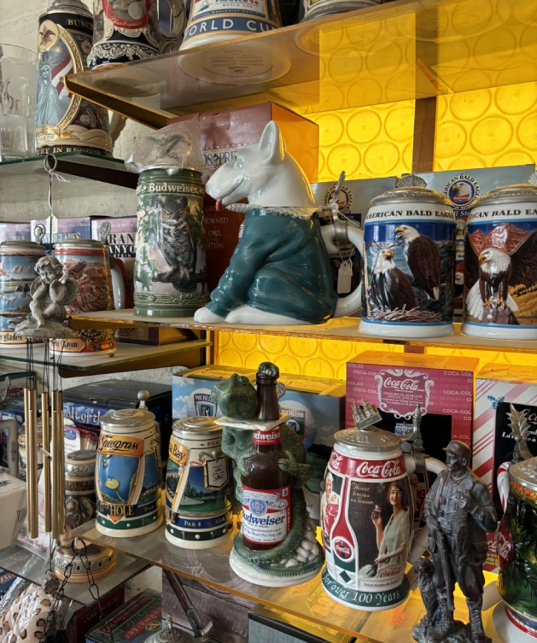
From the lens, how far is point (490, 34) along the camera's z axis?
0.69 metres

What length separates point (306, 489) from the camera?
87 cm

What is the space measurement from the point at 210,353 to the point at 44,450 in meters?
0.39

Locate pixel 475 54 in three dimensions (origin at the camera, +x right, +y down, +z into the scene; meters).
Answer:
(0.29, -0.38, 0.74)

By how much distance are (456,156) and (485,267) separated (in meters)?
0.36

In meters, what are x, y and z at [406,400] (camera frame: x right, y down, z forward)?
(0.20, 0.12, 0.76)

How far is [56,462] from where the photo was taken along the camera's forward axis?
3.08 feet

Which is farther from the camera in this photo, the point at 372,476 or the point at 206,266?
the point at 206,266

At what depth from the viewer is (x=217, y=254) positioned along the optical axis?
3.16 ft

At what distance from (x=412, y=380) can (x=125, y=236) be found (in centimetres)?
69

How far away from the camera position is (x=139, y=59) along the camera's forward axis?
848mm

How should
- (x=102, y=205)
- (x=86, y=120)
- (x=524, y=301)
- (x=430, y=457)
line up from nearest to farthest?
1. (x=524, y=301)
2. (x=430, y=457)
3. (x=86, y=120)
4. (x=102, y=205)

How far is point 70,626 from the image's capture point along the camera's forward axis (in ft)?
3.85

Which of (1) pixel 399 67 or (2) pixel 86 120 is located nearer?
(1) pixel 399 67

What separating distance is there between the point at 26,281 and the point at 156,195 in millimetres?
356

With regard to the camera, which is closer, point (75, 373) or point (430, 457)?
point (430, 457)

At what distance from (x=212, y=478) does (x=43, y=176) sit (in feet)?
2.61

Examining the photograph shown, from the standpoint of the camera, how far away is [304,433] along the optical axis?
34.3 inches

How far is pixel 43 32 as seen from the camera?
3.43 feet

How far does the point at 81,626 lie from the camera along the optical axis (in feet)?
3.90

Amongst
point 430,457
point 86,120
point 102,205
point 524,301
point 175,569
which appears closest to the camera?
point 524,301

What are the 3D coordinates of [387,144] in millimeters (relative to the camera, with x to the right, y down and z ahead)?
(214, -319, 942)

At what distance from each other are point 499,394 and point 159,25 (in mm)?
843
